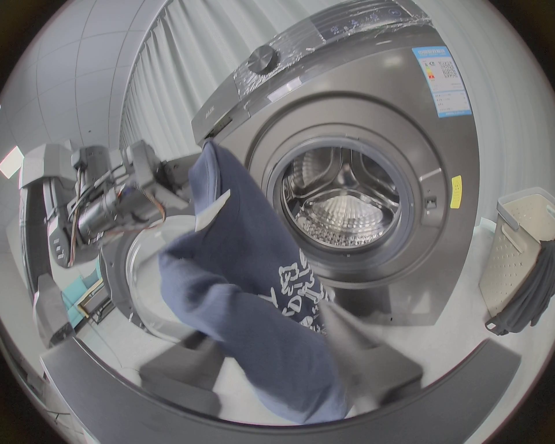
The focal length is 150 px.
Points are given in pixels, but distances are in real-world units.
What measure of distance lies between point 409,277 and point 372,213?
0.32 metres

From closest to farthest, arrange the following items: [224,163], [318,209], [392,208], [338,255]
[224,163] → [338,255] → [392,208] → [318,209]

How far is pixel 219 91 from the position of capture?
0.27 metres

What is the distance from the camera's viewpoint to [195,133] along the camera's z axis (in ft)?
1.18

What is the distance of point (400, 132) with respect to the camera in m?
0.17

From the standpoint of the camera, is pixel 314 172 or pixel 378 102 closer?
pixel 378 102

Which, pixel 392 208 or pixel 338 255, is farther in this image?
pixel 392 208

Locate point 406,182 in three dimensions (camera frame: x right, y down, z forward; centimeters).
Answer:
(21.1, -6.5, 19.6)

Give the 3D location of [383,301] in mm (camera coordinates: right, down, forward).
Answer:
(296, 224, 339)

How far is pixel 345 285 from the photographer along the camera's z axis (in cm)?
38.2

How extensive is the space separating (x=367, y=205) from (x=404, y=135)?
0.40m

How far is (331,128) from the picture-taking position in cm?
22.1

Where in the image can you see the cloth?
[260, 300]

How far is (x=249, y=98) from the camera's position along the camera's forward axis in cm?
23.9

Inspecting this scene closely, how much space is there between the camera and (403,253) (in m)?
0.26

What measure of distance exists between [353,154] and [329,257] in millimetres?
349

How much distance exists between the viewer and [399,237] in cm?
24.6

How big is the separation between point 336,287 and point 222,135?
0.52 metres
